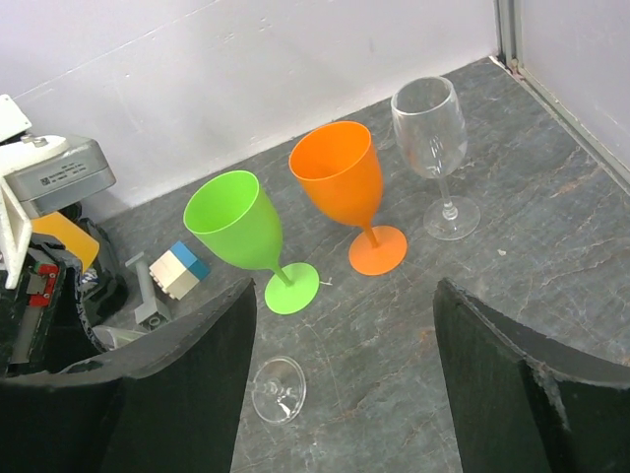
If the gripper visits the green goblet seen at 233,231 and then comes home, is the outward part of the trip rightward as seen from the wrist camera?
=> no
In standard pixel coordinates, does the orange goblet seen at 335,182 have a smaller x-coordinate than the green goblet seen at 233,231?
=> no
